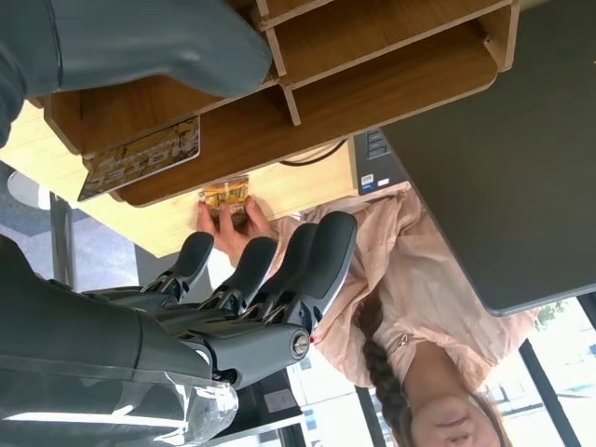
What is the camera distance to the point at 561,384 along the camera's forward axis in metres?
3.575

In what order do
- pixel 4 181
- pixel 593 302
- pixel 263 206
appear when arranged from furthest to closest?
pixel 593 302 → pixel 4 181 → pixel 263 206

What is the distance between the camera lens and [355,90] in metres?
0.203

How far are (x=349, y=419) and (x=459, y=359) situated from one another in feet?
10.811

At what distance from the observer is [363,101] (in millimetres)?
201

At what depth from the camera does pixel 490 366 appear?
0.711 m

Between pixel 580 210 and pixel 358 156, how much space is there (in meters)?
0.300

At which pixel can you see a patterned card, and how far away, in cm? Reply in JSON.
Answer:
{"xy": [142, 158], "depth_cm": 16.9}

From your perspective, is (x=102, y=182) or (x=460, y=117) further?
(x=460, y=117)

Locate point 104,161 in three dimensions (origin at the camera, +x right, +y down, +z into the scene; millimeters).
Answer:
(-89, -29, 179)

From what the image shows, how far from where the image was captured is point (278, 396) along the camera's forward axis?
109.0cm

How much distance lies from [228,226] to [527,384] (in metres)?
4.013

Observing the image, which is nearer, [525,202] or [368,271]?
[525,202]

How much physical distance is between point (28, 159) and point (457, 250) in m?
0.360

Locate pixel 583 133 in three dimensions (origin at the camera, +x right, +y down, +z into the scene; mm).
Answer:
(164, -52, 245)

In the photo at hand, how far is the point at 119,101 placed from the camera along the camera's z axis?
19.0 cm

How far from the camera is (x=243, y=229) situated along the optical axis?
1.699 feet

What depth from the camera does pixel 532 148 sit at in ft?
0.810
